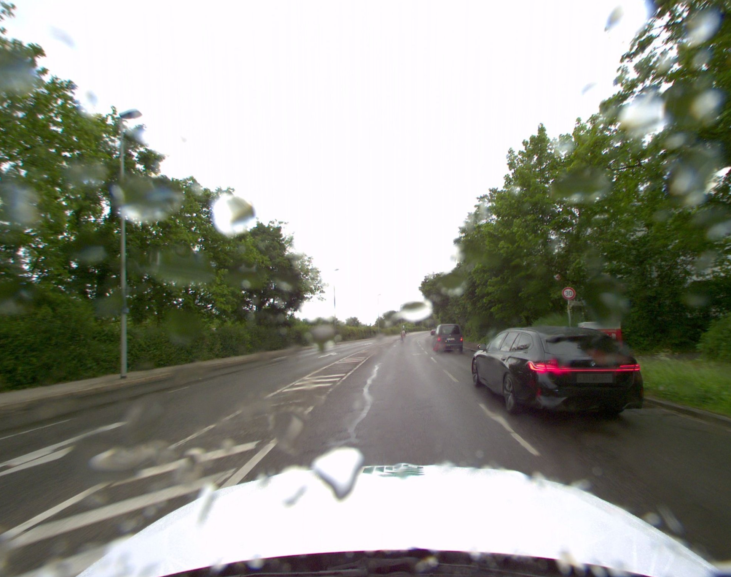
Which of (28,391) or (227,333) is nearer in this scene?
(28,391)

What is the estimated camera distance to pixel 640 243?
1576 cm

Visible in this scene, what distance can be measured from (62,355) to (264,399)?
10232 millimetres

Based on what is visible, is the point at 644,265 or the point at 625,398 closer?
the point at 625,398

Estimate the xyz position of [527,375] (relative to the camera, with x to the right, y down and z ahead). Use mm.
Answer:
(2275, 1204, 4937)

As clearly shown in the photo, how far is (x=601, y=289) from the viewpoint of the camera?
1928 centimetres

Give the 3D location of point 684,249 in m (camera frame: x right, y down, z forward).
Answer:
(15.10, -1.84, 16.79)

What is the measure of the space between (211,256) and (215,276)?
397cm

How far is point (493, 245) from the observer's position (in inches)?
843

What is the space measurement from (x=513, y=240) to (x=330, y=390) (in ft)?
54.4

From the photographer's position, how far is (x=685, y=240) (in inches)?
509

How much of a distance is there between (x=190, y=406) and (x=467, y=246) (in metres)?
23.7

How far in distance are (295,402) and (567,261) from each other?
59.3 feet

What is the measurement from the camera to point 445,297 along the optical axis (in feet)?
166

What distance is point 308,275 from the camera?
37.5 m

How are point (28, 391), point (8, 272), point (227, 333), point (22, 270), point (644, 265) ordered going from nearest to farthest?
1. point (28, 391)
2. point (8, 272)
3. point (22, 270)
4. point (644, 265)
5. point (227, 333)

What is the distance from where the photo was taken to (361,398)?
7454 millimetres

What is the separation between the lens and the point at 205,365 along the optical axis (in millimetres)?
18149

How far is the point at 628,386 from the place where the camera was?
16.0 feet

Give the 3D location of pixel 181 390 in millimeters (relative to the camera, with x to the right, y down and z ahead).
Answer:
(-4745, 2641, 9659)

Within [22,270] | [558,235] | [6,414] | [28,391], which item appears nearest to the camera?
[6,414]

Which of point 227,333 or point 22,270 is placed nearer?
point 22,270

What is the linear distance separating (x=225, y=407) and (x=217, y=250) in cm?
1972
